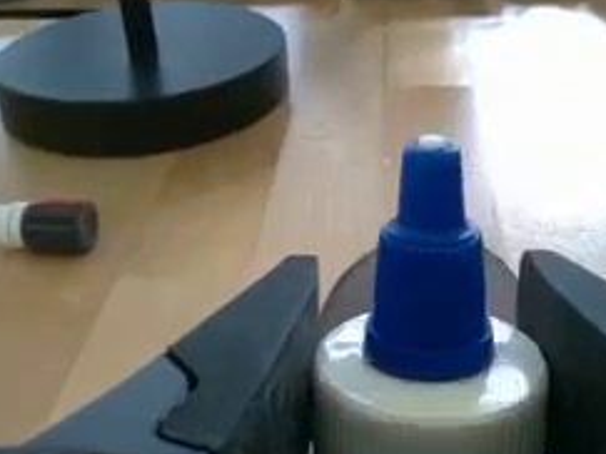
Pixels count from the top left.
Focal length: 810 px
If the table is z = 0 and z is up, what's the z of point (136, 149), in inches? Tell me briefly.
Relative to the table, the height of point (136, 149) is 0.0 in.
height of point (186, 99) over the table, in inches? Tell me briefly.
Point (186, 99) is 0.9 in above the table.
